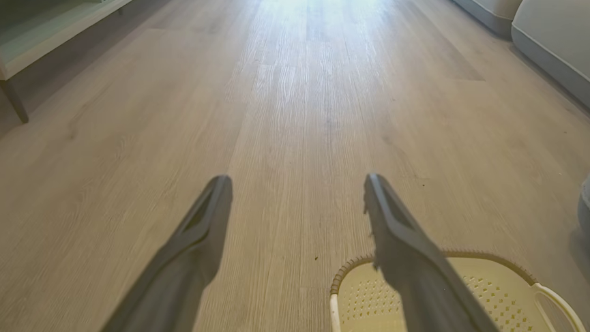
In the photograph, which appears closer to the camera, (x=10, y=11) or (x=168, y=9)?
(x=10, y=11)

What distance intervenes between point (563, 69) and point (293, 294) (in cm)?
137.5

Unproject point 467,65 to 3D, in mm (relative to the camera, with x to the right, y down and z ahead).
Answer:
(767, -450, 1429)

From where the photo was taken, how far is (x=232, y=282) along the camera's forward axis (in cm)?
63.0

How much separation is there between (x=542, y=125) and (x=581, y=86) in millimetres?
275

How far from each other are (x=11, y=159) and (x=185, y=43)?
2.750ft

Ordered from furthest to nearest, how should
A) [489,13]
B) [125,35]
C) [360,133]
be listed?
[489,13] → [125,35] → [360,133]

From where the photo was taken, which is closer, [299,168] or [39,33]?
[299,168]

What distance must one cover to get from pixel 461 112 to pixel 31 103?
1.41m

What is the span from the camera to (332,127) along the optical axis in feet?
3.34

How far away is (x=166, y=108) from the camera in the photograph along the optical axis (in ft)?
3.48

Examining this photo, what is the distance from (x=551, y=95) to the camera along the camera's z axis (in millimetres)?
1254

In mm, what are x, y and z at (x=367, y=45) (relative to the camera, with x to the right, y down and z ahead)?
(347, -579, 1555)

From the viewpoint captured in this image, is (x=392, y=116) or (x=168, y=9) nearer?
(x=392, y=116)

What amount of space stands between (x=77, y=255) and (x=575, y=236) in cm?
105.1

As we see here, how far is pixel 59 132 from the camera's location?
954 mm

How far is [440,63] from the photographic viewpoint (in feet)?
4.72

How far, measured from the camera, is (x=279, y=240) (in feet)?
2.30

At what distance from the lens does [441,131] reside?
3.384 feet

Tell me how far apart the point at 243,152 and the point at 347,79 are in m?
0.58

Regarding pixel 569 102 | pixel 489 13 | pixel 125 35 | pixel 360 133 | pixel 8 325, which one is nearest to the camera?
pixel 8 325

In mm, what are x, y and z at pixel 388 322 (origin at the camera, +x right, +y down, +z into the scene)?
(151, 254, 550)

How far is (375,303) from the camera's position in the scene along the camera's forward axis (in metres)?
0.54
